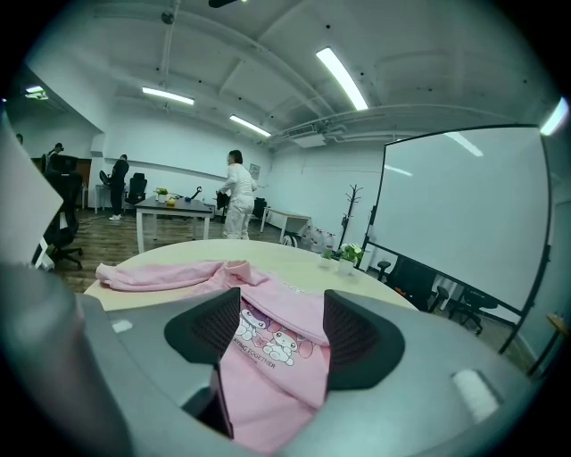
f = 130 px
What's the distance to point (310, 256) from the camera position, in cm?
72.3 centimeters
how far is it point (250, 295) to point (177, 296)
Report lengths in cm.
17.2 centimeters
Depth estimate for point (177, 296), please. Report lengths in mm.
237 millimeters
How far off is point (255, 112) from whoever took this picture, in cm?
309.2 centimeters
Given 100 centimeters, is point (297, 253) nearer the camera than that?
yes
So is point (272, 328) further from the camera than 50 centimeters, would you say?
no
